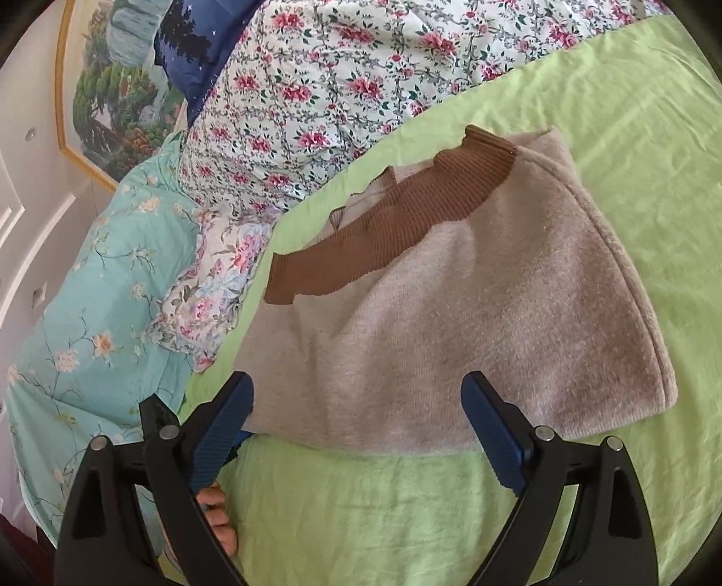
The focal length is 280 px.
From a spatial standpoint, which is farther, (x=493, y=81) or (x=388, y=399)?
(x=493, y=81)

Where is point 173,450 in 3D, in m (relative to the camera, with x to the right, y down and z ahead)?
(-0.055, 0.046, 0.059)

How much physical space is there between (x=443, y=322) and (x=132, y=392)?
28.48 inches

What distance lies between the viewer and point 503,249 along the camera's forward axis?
0.175 metres

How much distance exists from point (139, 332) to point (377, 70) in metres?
0.771

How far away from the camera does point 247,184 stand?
0.612m

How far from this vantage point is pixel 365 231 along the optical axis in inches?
13.02

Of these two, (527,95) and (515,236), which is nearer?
(515,236)

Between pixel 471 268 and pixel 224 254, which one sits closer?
pixel 471 268

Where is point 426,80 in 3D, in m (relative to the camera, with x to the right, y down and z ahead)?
(0.103, -0.330, 0.338)

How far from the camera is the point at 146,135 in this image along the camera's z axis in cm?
77.1

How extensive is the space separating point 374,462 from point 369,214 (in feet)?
0.895

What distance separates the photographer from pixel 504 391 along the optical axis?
0.415ft

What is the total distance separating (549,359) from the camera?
0.117 metres

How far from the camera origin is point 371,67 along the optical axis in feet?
1.094

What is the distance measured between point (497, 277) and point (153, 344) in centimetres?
77.4

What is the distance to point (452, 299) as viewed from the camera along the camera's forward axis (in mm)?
189
